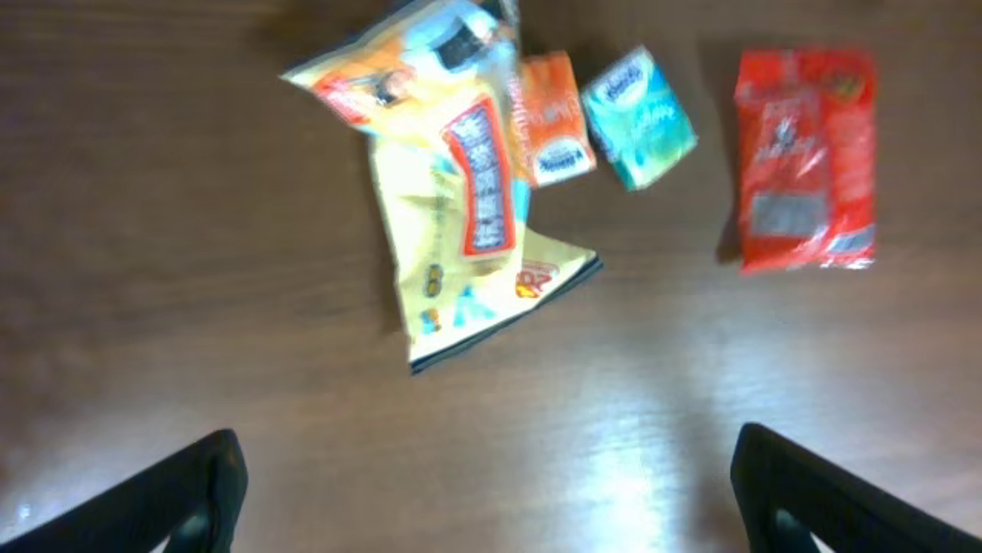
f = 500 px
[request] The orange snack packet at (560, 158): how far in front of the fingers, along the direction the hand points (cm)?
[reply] 25
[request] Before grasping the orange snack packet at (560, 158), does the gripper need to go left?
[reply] no
